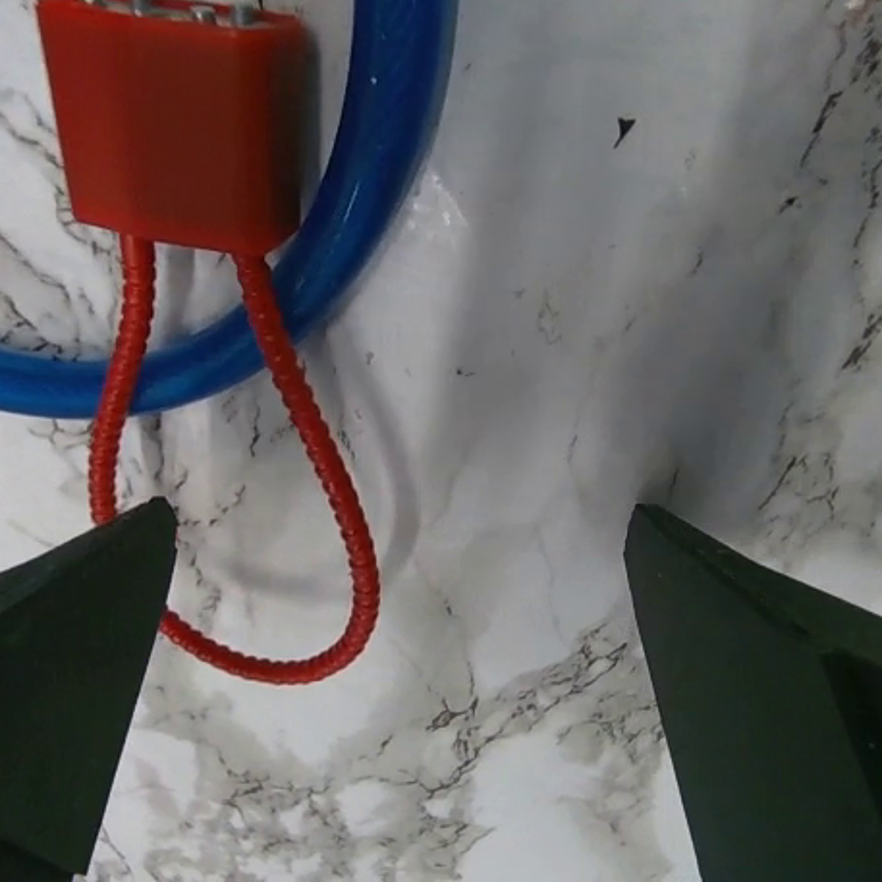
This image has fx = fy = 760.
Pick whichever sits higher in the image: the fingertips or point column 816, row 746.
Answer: the fingertips
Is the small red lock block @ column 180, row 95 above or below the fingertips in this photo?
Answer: above
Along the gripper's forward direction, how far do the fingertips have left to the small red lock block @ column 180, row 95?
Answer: 0.6 in
